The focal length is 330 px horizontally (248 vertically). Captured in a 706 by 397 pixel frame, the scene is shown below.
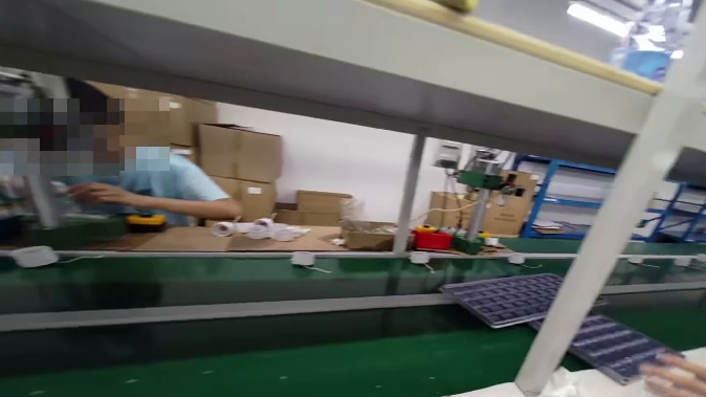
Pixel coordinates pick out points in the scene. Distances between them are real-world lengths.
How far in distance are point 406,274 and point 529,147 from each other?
24.41 inches

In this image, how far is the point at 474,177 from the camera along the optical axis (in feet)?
3.524

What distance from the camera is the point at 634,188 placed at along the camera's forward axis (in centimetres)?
27.9

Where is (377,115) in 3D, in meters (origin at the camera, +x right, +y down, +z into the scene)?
(0.070, -0.260, 0.916)

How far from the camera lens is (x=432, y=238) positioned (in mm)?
1044

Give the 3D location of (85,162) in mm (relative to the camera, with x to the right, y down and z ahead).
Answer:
(-713, -101, 1225)

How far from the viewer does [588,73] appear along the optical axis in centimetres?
26.5

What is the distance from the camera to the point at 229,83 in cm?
97.8

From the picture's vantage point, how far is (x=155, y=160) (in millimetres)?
1415

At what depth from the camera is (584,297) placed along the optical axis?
30.2 cm

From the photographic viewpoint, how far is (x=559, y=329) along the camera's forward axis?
0.317m

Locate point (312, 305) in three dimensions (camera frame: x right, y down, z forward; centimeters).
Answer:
(-8.1, 26.4, 62.5)

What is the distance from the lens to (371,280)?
1084mm
